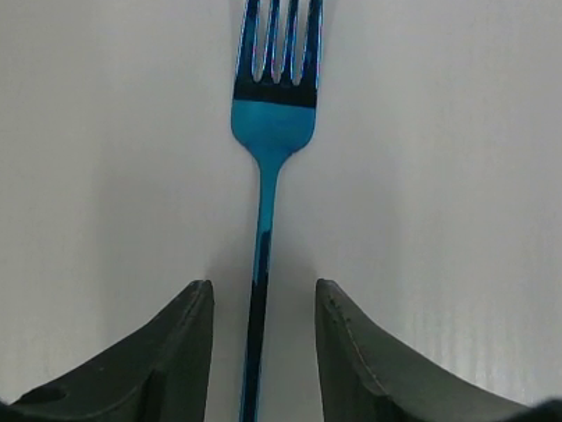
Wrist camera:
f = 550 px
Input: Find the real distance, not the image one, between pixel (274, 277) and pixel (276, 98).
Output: 5.1cm.
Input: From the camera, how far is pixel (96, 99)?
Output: 15.4cm.
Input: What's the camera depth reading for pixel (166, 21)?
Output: 15.7cm.
